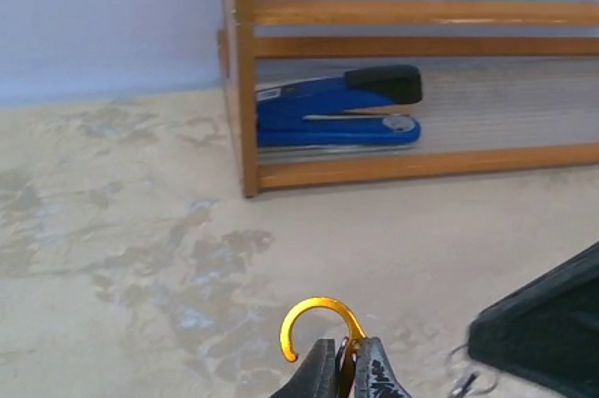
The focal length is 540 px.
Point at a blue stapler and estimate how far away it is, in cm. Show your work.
Location: (300, 113)
Edge pixels: (338, 77), (339, 144)
Size in the image = √((339 − 338)² + (144 − 77)²) = 67 px
True size ≈ 5.5 cm
Distance from the camera = focal length × true size / size in the image = 540 × 5.5 / 67 = 44.3 cm
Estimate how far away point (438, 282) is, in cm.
40.7
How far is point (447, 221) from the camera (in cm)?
44.5
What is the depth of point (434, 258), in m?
0.420
